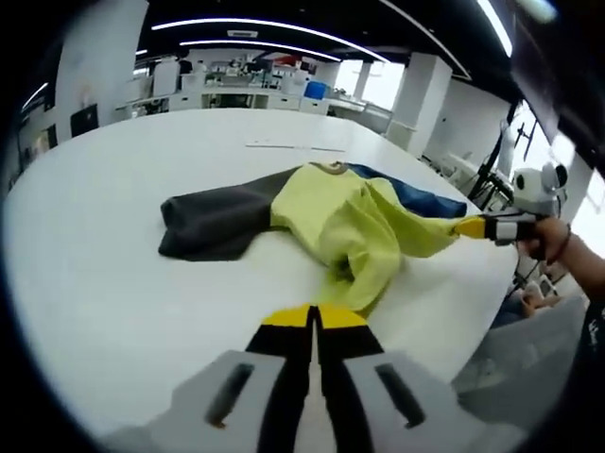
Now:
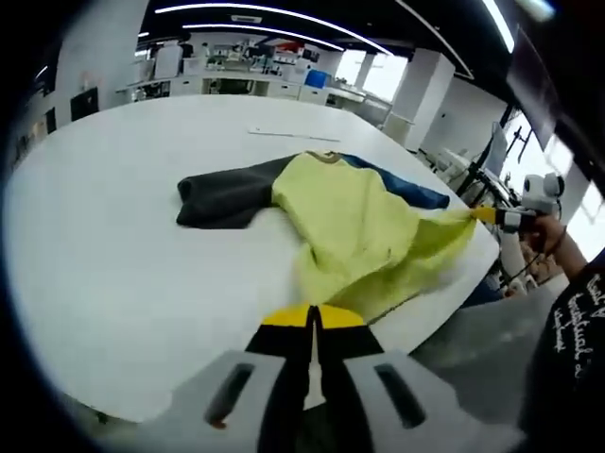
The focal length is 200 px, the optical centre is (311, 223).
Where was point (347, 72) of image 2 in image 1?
[345, 82]
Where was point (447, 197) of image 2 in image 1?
[464, 205]
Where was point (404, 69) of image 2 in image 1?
[401, 75]
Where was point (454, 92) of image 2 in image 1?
[453, 95]
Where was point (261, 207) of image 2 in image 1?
[259, 231]
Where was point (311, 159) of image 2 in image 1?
[316, 170]
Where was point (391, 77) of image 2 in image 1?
[390, 85]
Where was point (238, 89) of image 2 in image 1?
[238, 104]
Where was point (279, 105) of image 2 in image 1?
[279, 117]
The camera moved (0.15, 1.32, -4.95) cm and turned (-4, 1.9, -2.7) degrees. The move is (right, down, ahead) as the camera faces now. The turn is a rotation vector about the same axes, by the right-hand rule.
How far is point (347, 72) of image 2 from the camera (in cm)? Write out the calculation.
In image 1: (345, 82)
Lens distortion: too large to triangulate
Depth by eye ≈ 495.8 cm
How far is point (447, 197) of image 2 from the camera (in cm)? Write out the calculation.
In image 1: (464, 205)
Lens distortion: too large to triangulate
Depth by eye ≈ 48.2 cm
